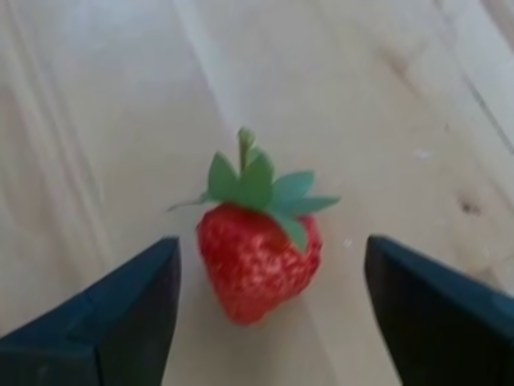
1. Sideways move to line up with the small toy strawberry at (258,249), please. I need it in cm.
left: 0.5 centimetres
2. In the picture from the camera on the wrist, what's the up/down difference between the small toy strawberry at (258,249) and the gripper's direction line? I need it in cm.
up: 0.5 centimetres
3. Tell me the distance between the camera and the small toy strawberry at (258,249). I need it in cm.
10.0 centimetres
